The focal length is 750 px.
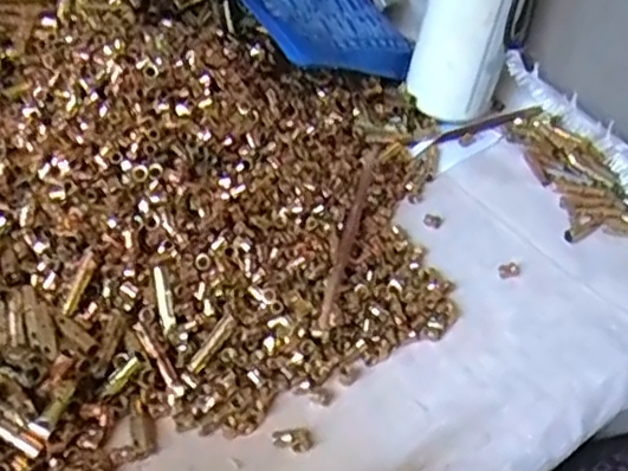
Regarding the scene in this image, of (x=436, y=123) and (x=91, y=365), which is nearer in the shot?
(x=91, y=365)

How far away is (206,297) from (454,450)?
0.561 feet

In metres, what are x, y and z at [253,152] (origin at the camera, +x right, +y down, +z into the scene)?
(-0.040, -0.056, 0.502)

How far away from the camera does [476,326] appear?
18.87 inches

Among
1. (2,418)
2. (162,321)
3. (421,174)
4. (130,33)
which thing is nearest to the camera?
(2,418)

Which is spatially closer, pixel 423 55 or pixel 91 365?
pixel 91 365

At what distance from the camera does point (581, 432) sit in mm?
426

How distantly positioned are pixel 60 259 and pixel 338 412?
19.0cm

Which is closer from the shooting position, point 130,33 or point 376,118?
point 130,33

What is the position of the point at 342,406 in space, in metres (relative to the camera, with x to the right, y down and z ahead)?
(0.017, 0.100, 0.435)

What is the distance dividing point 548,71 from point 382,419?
0.32 metres

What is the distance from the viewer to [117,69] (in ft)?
1.59

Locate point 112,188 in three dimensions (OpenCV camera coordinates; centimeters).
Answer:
(-12.3, -2.9, 46.4)

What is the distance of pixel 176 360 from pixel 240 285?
0.06 metres

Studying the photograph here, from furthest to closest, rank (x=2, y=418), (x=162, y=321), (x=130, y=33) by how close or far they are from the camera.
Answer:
(x=130, y=33) → (x=162, y=321) → (x=2, y=418)

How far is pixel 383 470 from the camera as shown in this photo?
403mm

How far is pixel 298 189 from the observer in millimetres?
506

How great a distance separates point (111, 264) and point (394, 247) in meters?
0.19

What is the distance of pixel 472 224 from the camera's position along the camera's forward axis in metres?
0.55

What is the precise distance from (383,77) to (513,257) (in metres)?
0.19

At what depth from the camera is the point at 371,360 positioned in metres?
0.46

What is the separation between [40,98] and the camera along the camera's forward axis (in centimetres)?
48.6

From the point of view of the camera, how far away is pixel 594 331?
470mm
